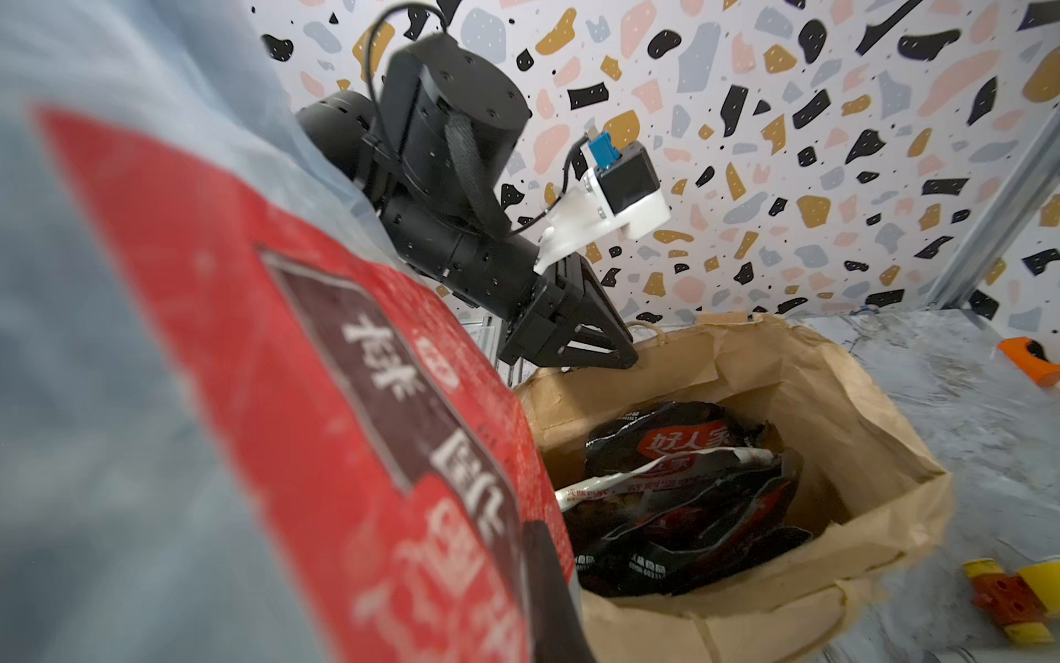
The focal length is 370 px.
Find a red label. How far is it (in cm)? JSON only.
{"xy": [668, 440], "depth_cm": 29.8}
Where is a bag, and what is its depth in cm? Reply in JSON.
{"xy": [741, 360], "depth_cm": 29.9}
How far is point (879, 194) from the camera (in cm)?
54.8
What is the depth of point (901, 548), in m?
0.182
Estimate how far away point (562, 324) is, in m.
0.240
